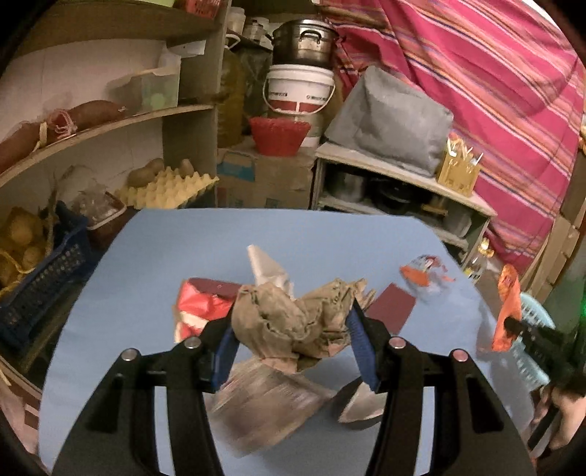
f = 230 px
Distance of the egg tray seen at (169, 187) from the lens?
65 cm
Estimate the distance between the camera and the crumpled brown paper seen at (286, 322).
9 cm
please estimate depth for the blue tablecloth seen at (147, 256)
33 cm
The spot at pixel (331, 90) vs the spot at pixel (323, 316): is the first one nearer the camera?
no
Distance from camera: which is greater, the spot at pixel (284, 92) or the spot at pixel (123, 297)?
the spot at pixel (284, 92)
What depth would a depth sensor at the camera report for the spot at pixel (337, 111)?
91 cm
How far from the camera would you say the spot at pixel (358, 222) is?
49 cm
